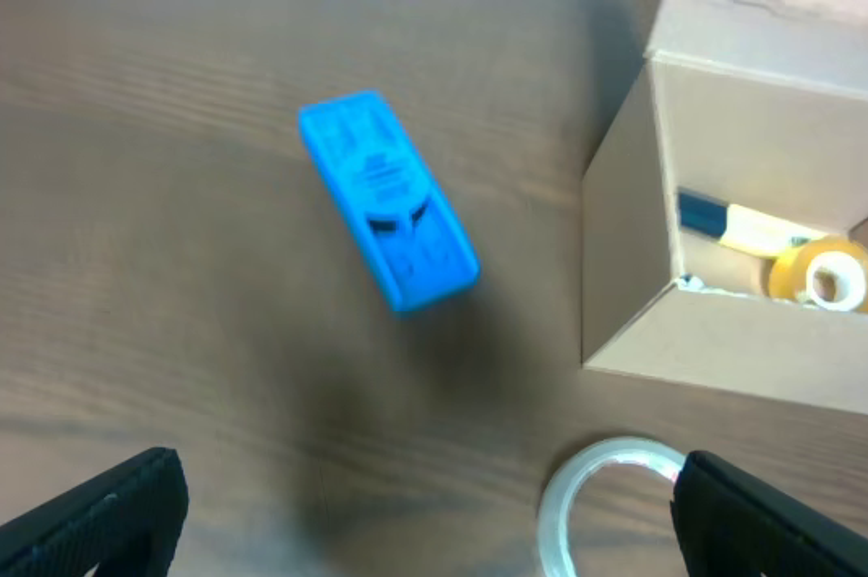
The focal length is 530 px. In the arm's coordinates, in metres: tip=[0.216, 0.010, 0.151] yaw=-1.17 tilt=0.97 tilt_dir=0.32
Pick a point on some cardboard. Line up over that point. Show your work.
Cardboard: at (795, 130)
Going straight down, the gripper lands at: (380, 541)
Gap right in the image ≈ 0.218 m
Gap up in the image ≈ 0.207 m
Image right, in the arm's axes = (cos(yaw), sin(yaw)) = (cos(-1.17), sin(-1.17)) = (0.390, -0.921)
Image up, in the arm's axes = (-sin(yaw), cos(yaw)) = (0.921, 0.390)
Move = gap right × image right + gap up × image up = 0.218 × (0.390, -0.921) + 0.207 × (0.921, 0.390) = (0.276, -0.120) m
Goal = tip + move = (0.216, 0.010) + (0.276, -0.120) = (0.492, -0.110) m
Length of the move = √(0.276² + (-0.120)²) = 0.301 m
Lined up before moving (within 0.02 m)? 0.301 ≥ 0.02, so no
